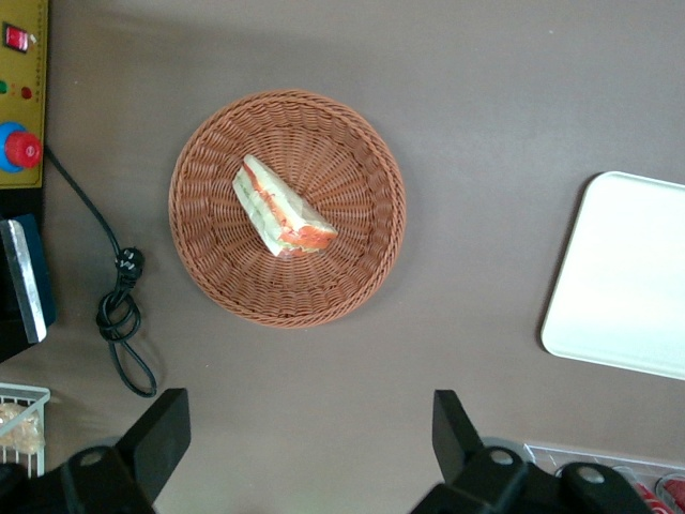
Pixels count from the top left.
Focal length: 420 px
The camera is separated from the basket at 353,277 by 55.2 cm.
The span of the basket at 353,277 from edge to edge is 29.1 cm.
